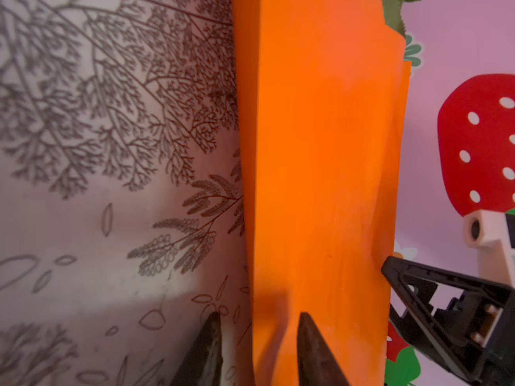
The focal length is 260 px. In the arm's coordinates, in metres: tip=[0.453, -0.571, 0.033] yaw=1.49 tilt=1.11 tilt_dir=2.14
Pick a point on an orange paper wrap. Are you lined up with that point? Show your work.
Orange paper wrap: at (322, 70)
Spot straight below the gripper: (258, 328)
Offset right in the image ≈ 0.017 m
Offset up in the image ≈ 0.092 m
Image right, in the arm's axes = (cos(yaw), sin(yaw)) = (cos(1.49), sin(1.49)) = (0.081, 0.997)
Image up, in the arm's axes = (-sin(yaw), cos(yaw)) = (-0.997, 0.081)
Move = offset right · image right + offset up · image up = 0.017 · (0.081, 0.997) + 0.092 · (-0.997, 0.081) = (-0.090, 0.024) m
Goal = tip + move = (0.453, -0.571) + (-0.090, 0.024) = (0.363, -0.547) m
Distance to move = √((-0.090)² + 0.024²) = 0.093 m
Lined up (within 0.02 m)? 0.093 ≥ 0.02, so no
